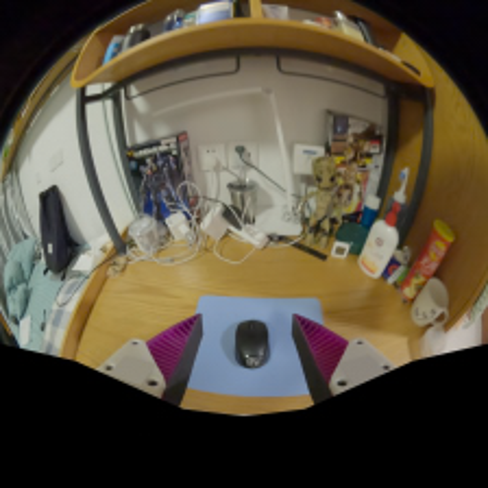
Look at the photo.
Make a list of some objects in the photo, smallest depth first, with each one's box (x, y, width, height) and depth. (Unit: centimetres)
1. blue mouse pad: [187, 296, 135, 100], 28.0 cm
2. black computer mouse: [235, 320, 35, 48], 29.6 cm
3. white pump bottle: [357, 200, 44, 79], 34.8 cm
4. wooden figurine: [301, 155, 41, 93], 48.6 cm
5. blue robot figure: [139, 152, 42, 68], 50.8 cm
6. white power adapter: [231, 224, 37, 24], 51.2 cm
7. white power adapter: [200, 203, 29, 39], 52.3 cm
8. white power adapter: [166, 211, 28, 31], 54.8 cm

